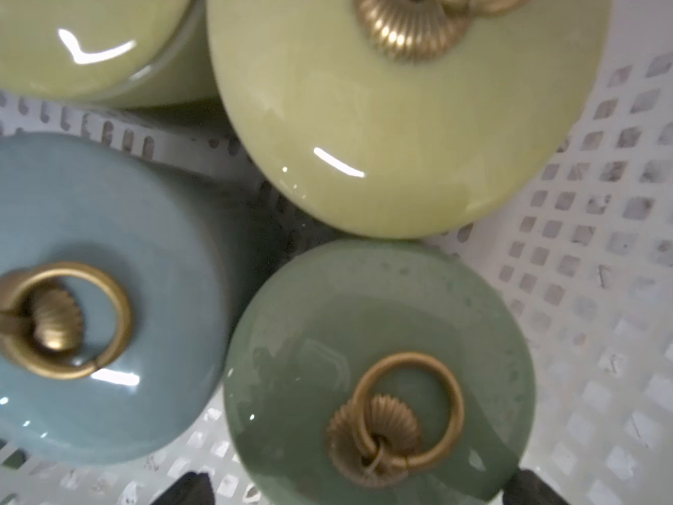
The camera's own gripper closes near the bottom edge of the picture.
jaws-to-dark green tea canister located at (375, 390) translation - Right: 0.3 cm, up: 3.7 cm and back: 0.5 cm.
